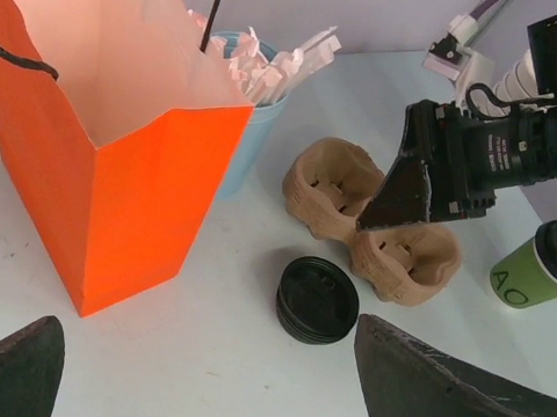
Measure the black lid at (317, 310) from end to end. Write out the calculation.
True size ≈ 9.6 cm
Opposite edges: (317, 257), (317, 343)
Size in pixels = 343 − 257 = 86 px
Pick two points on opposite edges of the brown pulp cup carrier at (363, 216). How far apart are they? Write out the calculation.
True size ≈ 21.7 cm
Opposite edges: (299, 156), (441, 289)
Size in pixels = √((441 − 299)² + (289 − 156)²) = 195 px
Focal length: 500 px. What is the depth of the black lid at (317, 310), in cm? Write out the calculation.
Distance from the camera = focal length × true size / size in pixels = 500 × 9.6 / 86 = 55.8 cm
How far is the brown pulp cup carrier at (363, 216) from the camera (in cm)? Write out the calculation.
Distance from the camera = focal length × true size / size in pixels = 500 × 21.7 / 195 = 55.6 cm
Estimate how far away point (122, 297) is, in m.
0.507
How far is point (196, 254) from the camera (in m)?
0.566
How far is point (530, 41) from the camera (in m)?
0.367
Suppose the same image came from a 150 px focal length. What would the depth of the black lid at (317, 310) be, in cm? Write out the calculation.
Distance from the camera = focal length × true size / size in pixels = 150 × 9.6 / 86 = 16.7 cm
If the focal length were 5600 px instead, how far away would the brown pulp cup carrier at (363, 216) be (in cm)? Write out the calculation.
Distance from the camera = focal length × true size / size in pixels = 5600 × 21.7 / 195 = 623.2 cm
